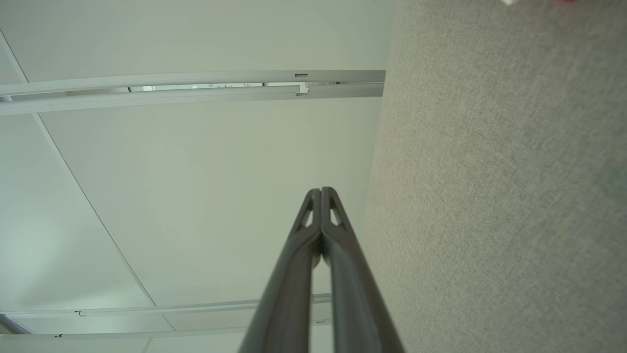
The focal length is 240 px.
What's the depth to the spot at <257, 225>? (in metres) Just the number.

0.793

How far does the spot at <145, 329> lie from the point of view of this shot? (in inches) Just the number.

43.0

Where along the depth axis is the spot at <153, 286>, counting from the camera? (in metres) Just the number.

0.934

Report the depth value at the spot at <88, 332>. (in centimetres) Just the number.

110.0

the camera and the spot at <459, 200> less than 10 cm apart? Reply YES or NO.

NO

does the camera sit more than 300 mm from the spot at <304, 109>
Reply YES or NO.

YES

